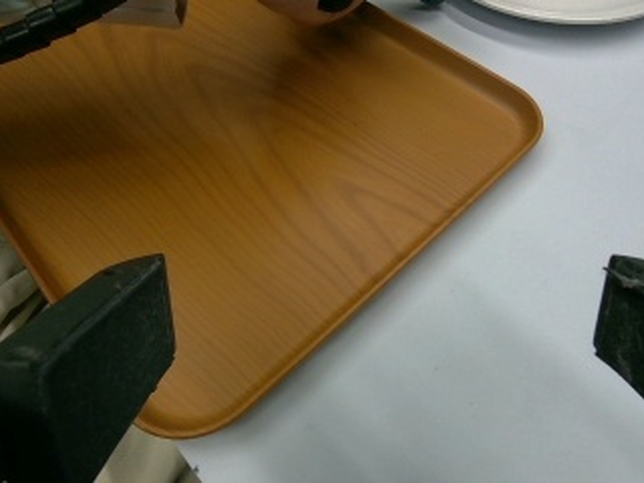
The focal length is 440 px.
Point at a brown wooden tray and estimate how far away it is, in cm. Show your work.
Position in the image: (266, 147)
Opposite edges: (41, 283), (407, 26)
Size in the image = √((407 - 41)² + (283 - 26)²) = 447 px
Physical size ≈ 27.1 cm
Depth = focal length × physical size / size in the image = 440 × 27.1 / 447 = 26.7 cm
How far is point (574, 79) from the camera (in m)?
0.29
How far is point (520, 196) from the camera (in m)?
0.24
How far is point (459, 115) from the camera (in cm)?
26.7
